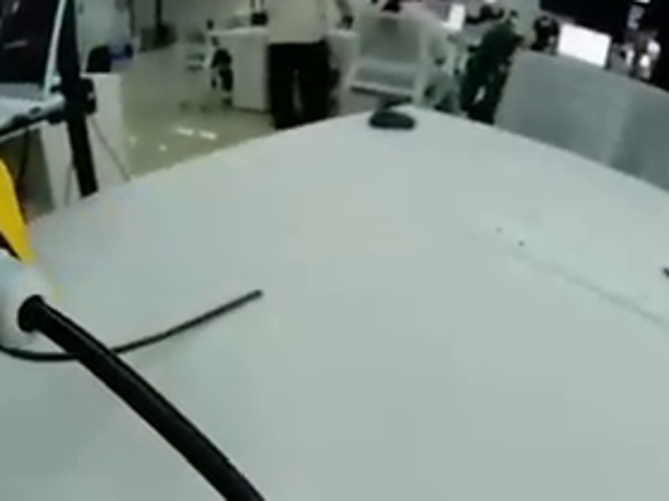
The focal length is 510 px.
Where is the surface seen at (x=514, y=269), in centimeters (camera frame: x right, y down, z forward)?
(18.8, 1.4, 51.1)

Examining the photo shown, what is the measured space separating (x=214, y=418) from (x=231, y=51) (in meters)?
4.35

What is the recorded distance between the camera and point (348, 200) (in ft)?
2.11

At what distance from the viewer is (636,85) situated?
3.147 ft

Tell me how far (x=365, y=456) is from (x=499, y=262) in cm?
30.6

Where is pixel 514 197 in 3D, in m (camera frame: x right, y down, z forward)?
(0.260, -0.085, 0.709)

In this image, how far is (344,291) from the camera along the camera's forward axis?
1.474 ft

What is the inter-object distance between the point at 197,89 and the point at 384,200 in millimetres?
4379

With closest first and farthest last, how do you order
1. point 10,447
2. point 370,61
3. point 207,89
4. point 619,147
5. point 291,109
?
point 10,447
point 619,147
point 370,61
point 291,109
point 207,89

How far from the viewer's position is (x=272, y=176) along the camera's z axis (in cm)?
71.1

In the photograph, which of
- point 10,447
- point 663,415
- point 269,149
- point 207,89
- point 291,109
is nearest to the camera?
point 10,447

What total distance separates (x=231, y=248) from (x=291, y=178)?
0.22 metres

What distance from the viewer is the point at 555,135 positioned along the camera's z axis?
1.07m

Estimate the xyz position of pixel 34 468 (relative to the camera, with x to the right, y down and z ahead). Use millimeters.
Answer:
(-186, 126, 252)

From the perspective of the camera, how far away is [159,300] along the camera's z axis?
422 millimetres

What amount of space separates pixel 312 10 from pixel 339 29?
9.18 inches

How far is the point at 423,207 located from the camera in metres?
0.64

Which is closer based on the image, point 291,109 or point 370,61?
point 370,61

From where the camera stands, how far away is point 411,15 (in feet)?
9.04

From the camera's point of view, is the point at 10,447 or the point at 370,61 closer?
the point at 10,447

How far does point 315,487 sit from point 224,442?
0.07 meters

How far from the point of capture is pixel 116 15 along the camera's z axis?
4813mm
